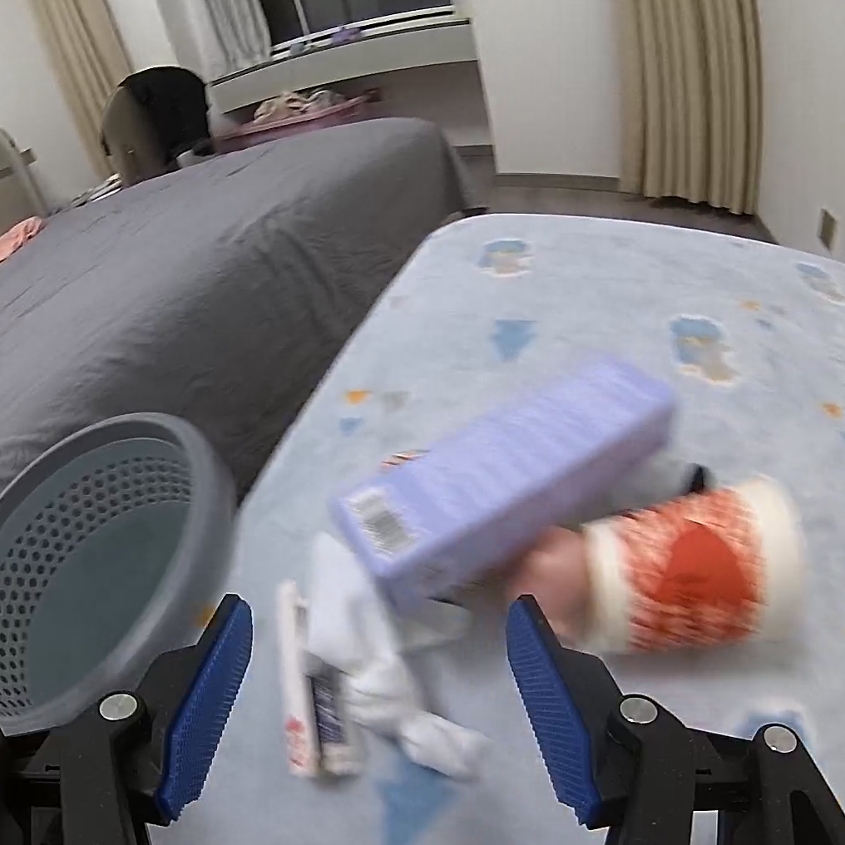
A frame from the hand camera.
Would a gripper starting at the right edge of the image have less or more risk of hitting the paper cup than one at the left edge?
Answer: more
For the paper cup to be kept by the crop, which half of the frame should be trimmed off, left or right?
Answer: left
